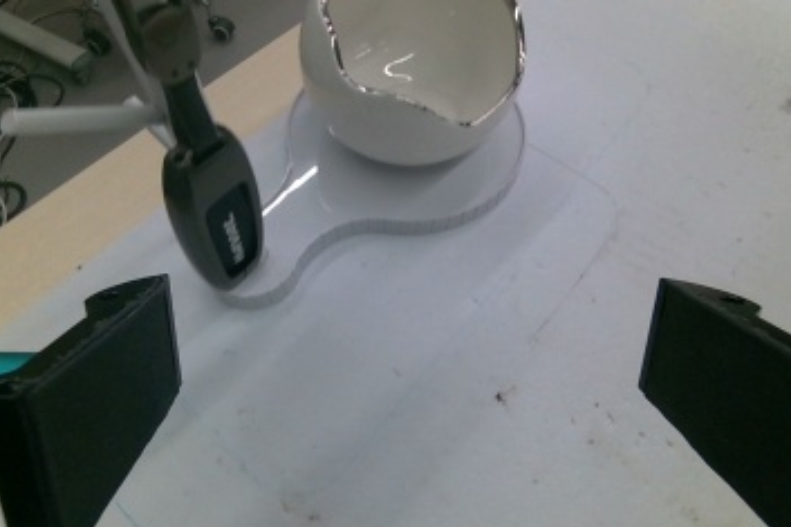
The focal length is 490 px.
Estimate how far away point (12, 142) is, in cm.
125.0
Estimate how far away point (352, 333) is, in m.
0.283
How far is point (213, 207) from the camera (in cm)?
22.7
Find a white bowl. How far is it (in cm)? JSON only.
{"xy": [411, 61], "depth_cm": 33.2}
